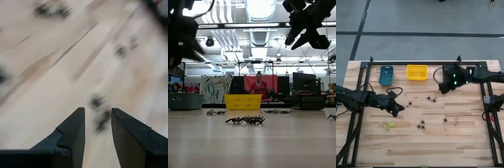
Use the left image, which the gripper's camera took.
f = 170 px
Is the black spider at pixel (97, 102) less than 10 centimeters from the gripper's fingertips? (yes/no)
No
